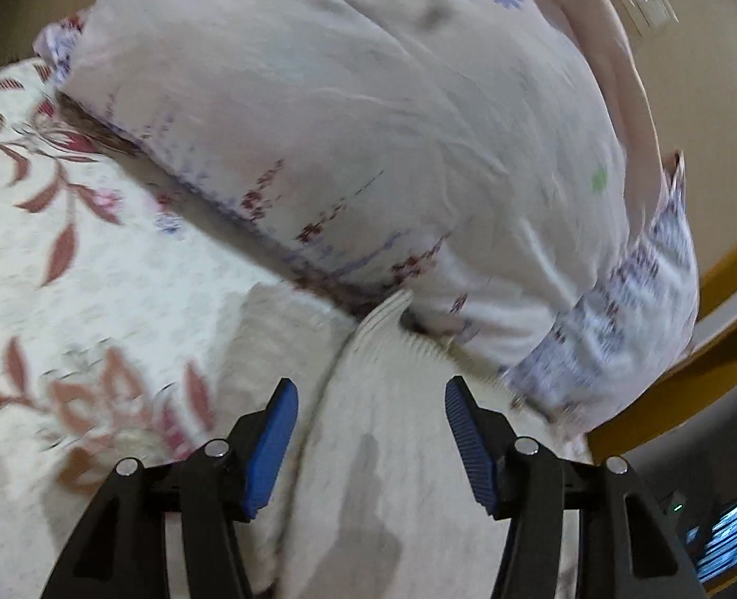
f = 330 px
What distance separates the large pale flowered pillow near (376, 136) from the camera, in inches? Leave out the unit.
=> 5.7
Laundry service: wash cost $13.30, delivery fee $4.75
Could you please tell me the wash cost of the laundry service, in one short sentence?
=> The wash cost is $13.30.
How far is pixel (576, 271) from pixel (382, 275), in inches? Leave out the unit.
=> 7.4
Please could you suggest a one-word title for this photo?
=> Bedroom
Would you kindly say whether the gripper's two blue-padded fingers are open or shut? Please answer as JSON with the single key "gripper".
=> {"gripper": "open"}
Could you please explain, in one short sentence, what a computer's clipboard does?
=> It temporarily holds copied or cut data so that it can be pasted elsewhere.
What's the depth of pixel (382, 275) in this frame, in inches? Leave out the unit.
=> 8.4
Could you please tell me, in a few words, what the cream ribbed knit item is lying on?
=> On a flowered sheet
